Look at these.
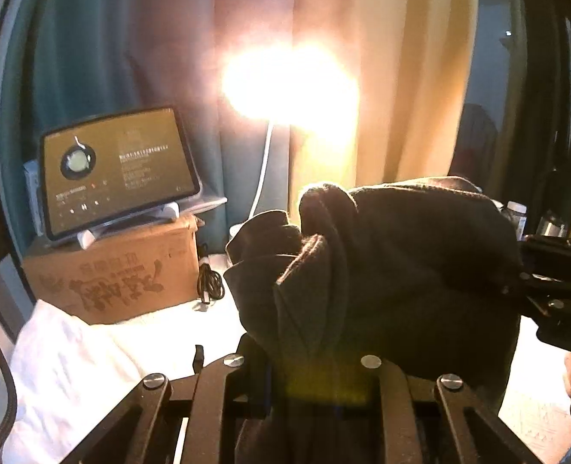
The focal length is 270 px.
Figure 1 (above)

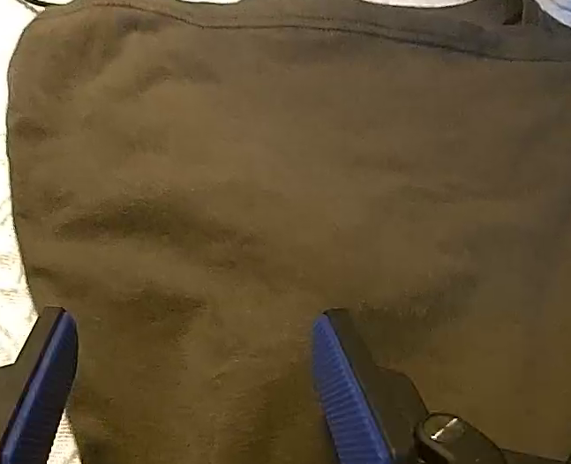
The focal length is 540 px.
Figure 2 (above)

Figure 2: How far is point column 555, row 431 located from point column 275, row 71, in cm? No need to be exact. 19cm
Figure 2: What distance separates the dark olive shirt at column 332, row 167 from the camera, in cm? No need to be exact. 20cm
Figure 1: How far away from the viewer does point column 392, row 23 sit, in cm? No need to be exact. 33cm
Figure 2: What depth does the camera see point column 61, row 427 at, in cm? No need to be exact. 13cm
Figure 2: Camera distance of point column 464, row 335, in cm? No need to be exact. 18cm
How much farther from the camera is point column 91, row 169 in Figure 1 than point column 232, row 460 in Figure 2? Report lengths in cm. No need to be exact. 16cm
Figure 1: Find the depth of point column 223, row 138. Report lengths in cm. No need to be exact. 40cm
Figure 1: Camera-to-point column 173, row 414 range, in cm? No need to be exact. 6cm
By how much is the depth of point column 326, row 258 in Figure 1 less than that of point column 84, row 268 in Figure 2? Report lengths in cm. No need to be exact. 6cm
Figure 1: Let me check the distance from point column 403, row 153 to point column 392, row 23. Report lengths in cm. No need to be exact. 27cm
